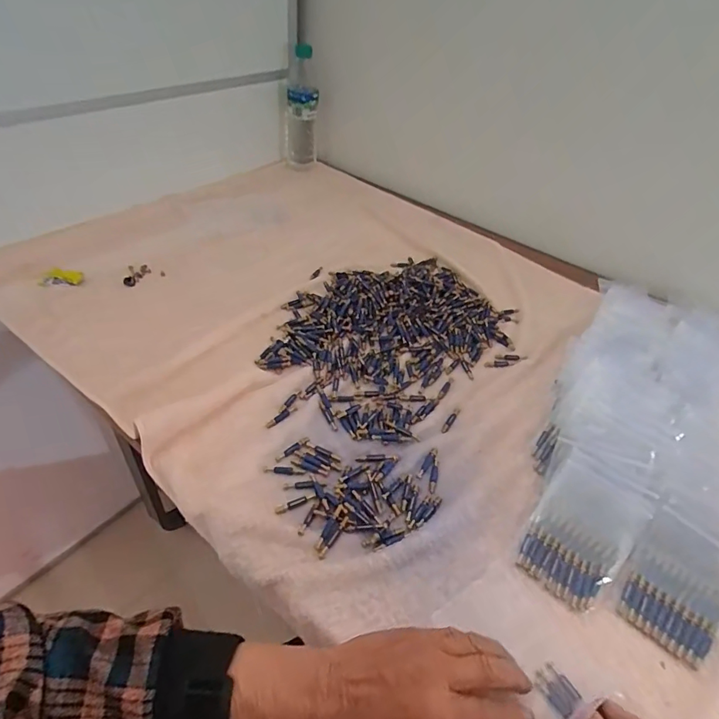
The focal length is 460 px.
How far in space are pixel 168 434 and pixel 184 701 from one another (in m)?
0.23

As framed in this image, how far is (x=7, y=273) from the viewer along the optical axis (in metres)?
0.61

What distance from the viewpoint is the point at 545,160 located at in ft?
3.48

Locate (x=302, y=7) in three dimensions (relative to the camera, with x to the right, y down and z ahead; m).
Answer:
(-0.115, -0.717, 0.934)

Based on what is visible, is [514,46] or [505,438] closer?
[505,438]

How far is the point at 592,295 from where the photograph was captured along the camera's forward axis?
27.74 inches

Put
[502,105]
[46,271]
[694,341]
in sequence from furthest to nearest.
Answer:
1. [502,105]
2. [46,271]
3. [694,341]

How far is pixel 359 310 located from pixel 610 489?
0.36m

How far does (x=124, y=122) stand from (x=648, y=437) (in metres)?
0.87

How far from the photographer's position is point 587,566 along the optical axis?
39.1 cm

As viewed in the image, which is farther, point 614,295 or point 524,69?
point 524,69

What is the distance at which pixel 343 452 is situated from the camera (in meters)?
0.47

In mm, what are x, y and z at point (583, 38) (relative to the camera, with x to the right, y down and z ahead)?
(422, -604, 865)

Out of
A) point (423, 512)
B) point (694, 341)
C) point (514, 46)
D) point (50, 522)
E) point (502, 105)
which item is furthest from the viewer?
point (50, 522)

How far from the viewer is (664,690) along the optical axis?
337mm

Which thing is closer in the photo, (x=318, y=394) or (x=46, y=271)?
(x=318, y=394)

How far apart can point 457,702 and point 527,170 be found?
1.08m

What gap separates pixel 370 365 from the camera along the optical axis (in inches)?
21.61

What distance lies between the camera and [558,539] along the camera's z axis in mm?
403

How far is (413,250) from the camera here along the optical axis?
764mm

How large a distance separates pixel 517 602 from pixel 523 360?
0.30 metres

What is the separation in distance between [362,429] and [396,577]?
153 mm

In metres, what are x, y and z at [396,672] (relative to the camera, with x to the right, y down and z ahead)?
(0.024, 0.203, 0.296)
